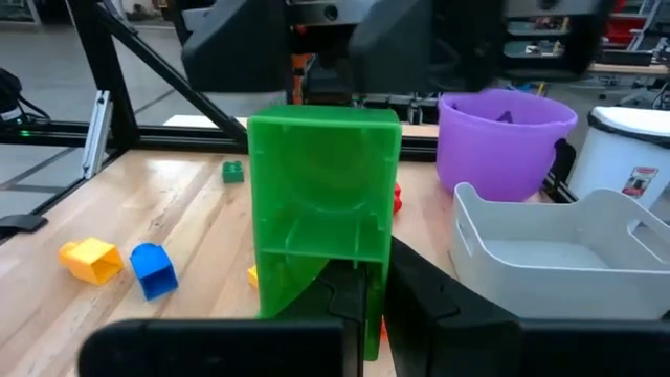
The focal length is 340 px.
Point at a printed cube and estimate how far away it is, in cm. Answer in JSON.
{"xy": [91, 261], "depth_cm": 33.5}
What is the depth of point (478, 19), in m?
0.12
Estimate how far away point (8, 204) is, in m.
1.90
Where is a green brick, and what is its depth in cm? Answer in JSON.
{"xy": [325, 150], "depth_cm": 8.4}
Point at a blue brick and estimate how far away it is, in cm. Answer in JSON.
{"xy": [150, 260], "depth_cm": 33.8}
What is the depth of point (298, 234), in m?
0.09
